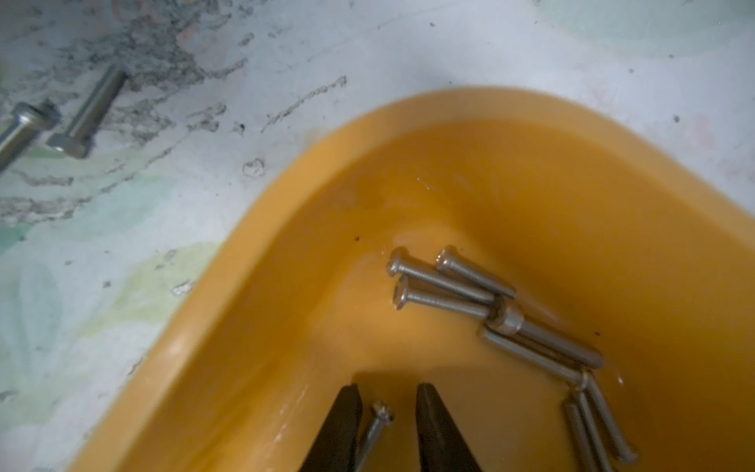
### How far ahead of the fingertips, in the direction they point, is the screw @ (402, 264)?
0.022 m.

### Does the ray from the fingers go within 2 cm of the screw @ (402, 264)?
No.

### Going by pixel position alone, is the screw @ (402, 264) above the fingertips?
Yes.

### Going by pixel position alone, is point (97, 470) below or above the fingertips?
Below.

